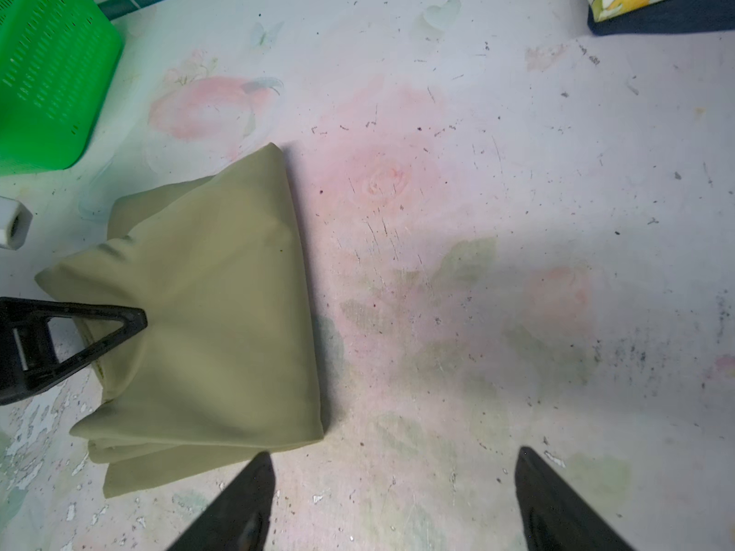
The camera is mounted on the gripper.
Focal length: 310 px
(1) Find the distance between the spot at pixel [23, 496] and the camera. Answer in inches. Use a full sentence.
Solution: The distance from the camera to the spot at pixel [23, 496] comes out to 11.6 inches.
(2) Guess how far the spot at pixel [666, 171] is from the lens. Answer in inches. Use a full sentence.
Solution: The spot at pixel [666, 171] sits 7.5 inches from the camera.
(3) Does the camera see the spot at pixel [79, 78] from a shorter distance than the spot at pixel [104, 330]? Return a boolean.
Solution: false
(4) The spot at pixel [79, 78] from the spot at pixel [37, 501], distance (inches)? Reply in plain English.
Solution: Straight-line distance, the spot at pixel [79, 78] to the spot at pixel [37, 501]: 16.6 inches.
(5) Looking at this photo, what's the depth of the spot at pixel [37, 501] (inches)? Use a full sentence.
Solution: The picture puts the spot at pixel [37, 501] at a depth of 11.3 inches.
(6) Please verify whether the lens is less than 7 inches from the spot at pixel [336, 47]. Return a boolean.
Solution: false
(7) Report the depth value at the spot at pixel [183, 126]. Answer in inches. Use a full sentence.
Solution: Measured from the camera, the spot at pixel [183, 126] is 14.3 inches away.
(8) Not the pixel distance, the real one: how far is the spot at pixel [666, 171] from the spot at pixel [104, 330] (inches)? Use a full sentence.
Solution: The distance from the spot at pixel [666, 171] to the spot at pixel [104, 330] is 16.8 inches.
